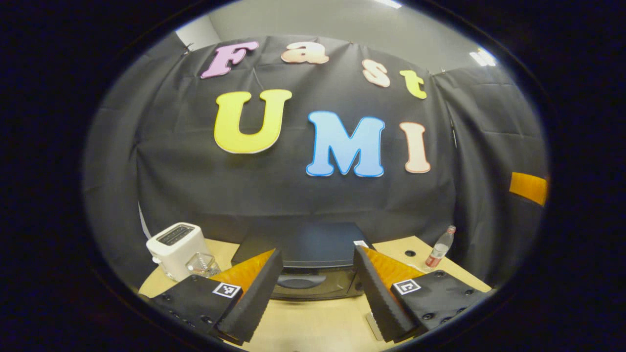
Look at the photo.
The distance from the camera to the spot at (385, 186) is twenty-seven inches.
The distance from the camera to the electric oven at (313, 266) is eleven inches.
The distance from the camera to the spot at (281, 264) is five inches.
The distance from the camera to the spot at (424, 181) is twenty-eight inches.
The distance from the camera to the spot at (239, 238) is twenty-four inches.
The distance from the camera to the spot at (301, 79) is twenty-three inches.
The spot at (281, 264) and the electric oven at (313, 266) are eight inches apart.
